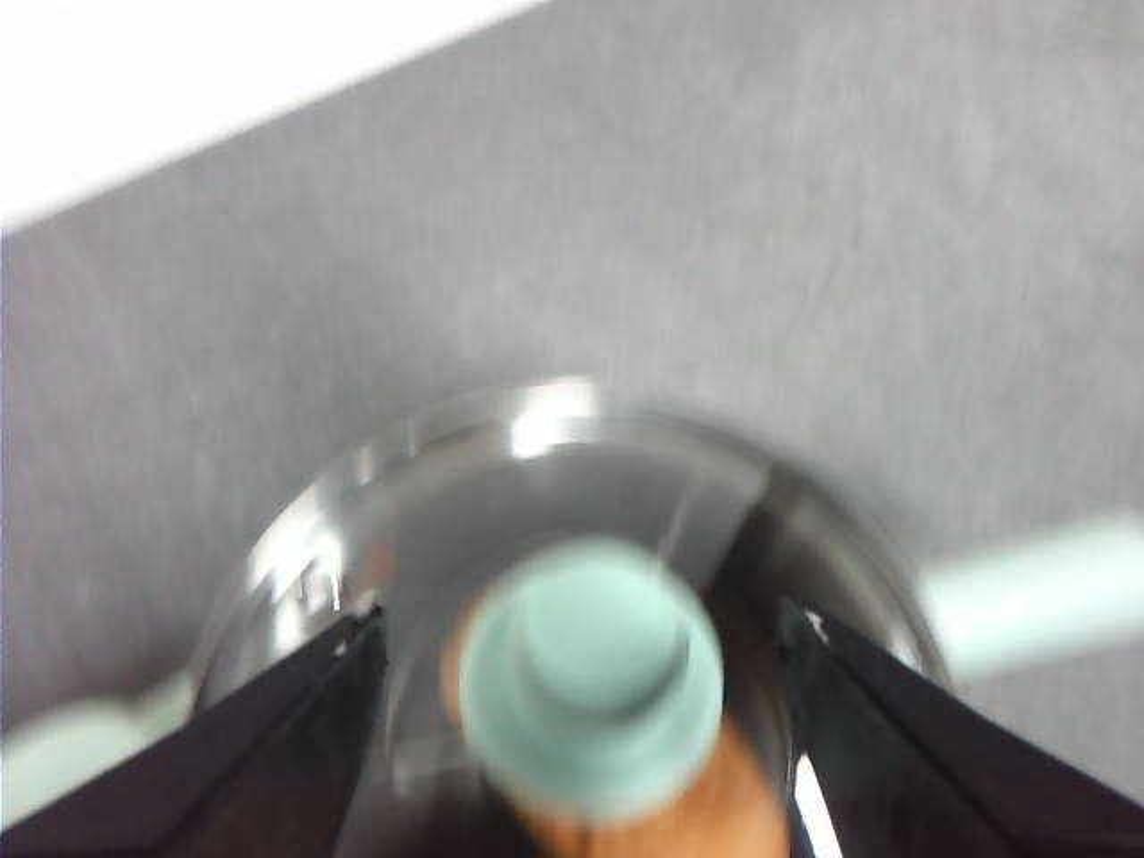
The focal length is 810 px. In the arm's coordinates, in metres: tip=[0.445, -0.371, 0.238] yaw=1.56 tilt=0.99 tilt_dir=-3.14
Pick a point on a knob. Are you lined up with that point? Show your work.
Knob: at (590, 676)
Spot straight below the gripper: (593, 654)
Error right in the picture: about 0.000 m
Error up in the picture: about -0.003 m
Picture right, in the arm's axes = (cos(yaw), sin(yaw)) = (cos(1.56), sin(1.56)) = (0.011, 1.000)
Picture up, in the arm's axes = (-sin(yaw), cos(yaw)) = (-1.000, 0.011)
Move = error right * picture right + error up * picture up = 0.000 * (0.011, 1.000) + (-0.003) * (-1.000, 0.011) = (0.003, 0.000) m
Goal = tip + move = (0.445, -0.371) + (0.003, 0.000) = (0.448, -0.371) m
Distance to move = sqrt(0.003^2 + 0.000^2) = 0.003 m
Lined up (within 0.02 m)? 0.003 < 0.02, so yes
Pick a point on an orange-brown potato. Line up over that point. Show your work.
Orange-brown potato: at (689, 810)
Spot straight below the gripper: (593, 654)
Error right in the picture: about 0.019 m
Error up in the picture: about -0.012 m
Picture right, in the arm's axes = (cos(yaw), sin(yaw)) = (cos(1.56), sin(1.56)) = (0.011, 1.000)
Picture up, in the arm's axes = (-sin(yaw), cos(yaw)) = (-1.000, 0.011)
Move = error right * picture right + error up * picture up = 0.019 * (0.011, 1.000) + (-0.012) * (-1.000, 0.011) = (0.012, 0.019) m
Goal = tip + move = (0.445, -0.371) + (0.012, 0.019) = (0.457, -0.352) m
Distance to move = sqrt(0.012^2 + 0.019^2) = 0.022 m
Already lined up (within 0.02 m)? 0.022 >= 0.02, so no
